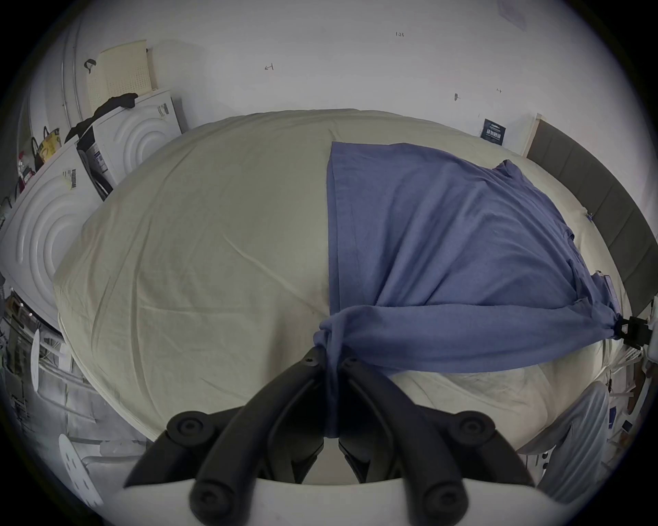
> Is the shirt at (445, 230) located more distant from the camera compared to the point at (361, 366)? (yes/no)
Yes
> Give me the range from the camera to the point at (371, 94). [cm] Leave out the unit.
73.0
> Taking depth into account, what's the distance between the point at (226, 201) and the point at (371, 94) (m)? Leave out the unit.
0.974
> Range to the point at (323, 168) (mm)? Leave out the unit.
305
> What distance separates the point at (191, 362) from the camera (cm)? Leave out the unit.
12.6
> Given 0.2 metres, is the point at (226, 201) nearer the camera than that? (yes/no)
No
